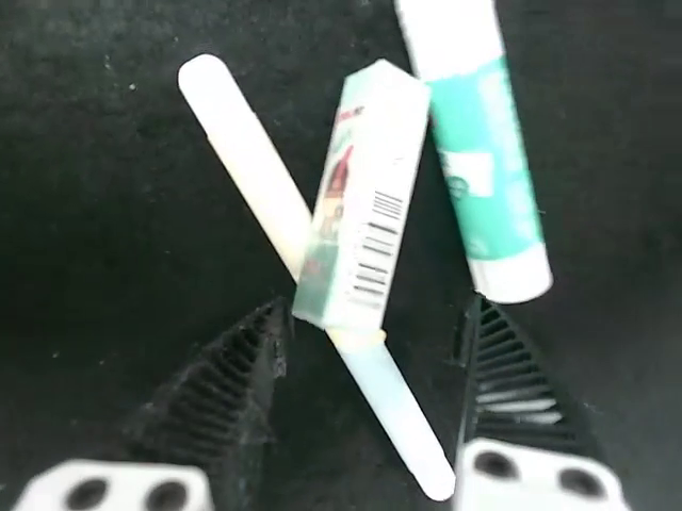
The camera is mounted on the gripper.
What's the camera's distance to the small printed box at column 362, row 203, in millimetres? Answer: I'd say 104 mm.
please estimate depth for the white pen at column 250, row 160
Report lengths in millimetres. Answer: That's 114 mm.
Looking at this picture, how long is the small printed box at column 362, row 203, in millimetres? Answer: Roughly 58 mm.
